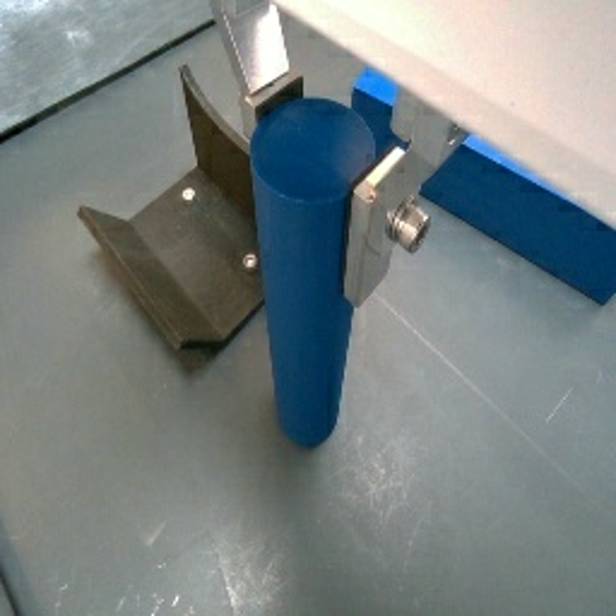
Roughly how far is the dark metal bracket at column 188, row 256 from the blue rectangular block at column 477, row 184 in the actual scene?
0.225 m
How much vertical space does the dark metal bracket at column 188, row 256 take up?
0.058 m
